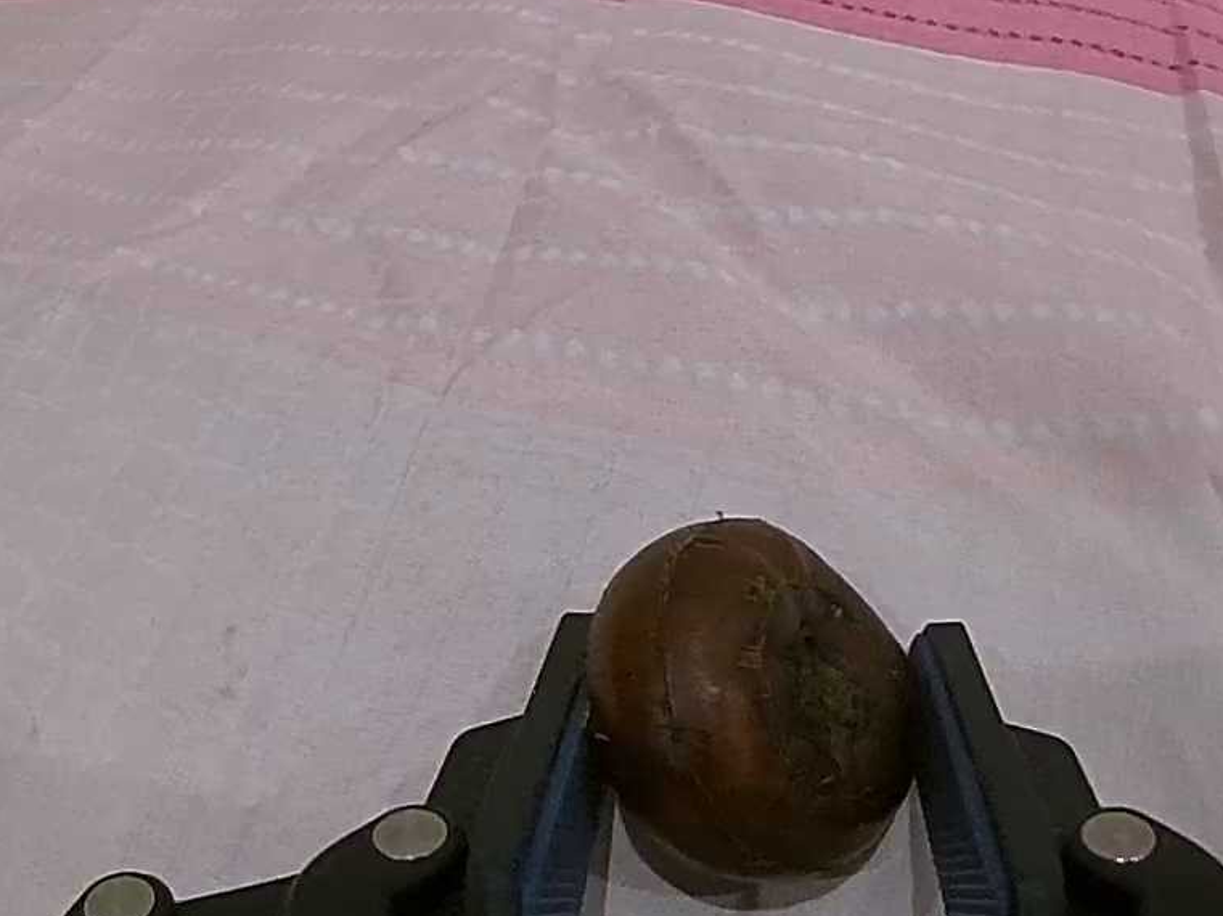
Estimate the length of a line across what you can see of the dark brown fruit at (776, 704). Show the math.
True span ≈ 3.4 cm
Opposite edges: (603, 748), (909, 672)
Span in pixels = sqrt((909 - 603)^2 + (748 - 672)^2) = 315 px
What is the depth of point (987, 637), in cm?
13.1
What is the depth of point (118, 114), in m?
0.20
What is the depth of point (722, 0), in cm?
23.4
